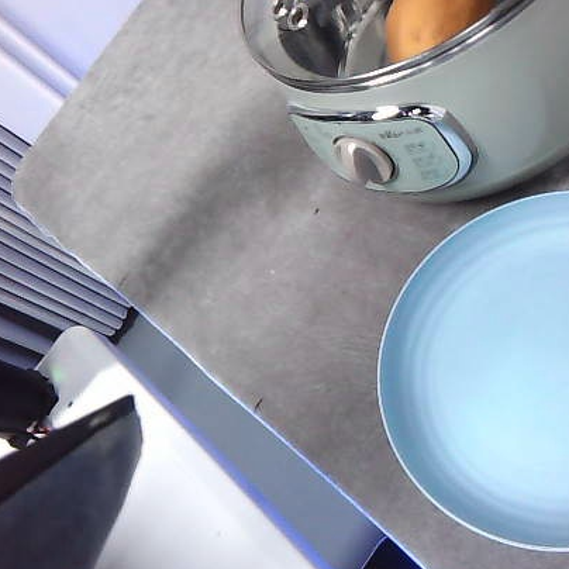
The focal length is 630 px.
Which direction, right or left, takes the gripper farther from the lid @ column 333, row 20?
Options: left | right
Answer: right
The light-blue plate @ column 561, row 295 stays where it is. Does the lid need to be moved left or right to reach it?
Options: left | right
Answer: right
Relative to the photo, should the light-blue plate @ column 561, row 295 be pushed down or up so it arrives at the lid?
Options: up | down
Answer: up
